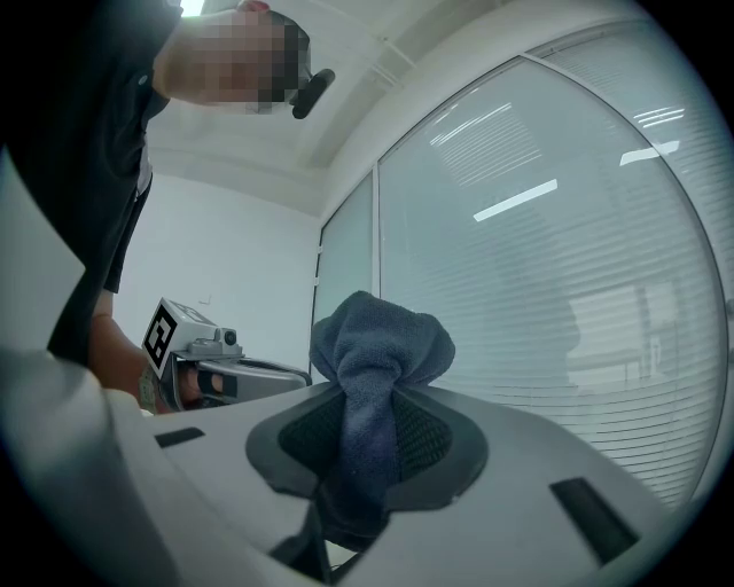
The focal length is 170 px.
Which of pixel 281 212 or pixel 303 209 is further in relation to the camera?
pixel 303 209

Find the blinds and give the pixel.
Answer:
(574,287)

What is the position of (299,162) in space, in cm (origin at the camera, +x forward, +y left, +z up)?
(185.2, 89.0, 169.7)

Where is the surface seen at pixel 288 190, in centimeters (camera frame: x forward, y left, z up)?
(170.1, 90.9, 115.8)

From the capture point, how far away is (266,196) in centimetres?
154.3

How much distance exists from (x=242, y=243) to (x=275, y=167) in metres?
1.125

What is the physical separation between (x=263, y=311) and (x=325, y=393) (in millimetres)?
1497

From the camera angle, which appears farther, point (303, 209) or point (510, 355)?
point (303, 209)

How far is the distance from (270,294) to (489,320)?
150.9 cm

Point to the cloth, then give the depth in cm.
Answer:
[379, 339], 9.7 cm

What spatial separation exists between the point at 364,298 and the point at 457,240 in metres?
0.540

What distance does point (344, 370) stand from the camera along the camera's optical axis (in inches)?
3.62

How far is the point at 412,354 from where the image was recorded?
0.097 metres

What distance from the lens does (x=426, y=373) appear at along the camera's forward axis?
103mm

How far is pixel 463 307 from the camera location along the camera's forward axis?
0.474m

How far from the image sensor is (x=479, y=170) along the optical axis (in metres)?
0.460

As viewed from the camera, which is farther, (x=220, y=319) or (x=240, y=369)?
(x=220, y=319)

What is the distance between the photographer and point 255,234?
53.80 inches

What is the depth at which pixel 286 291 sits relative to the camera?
1444mm
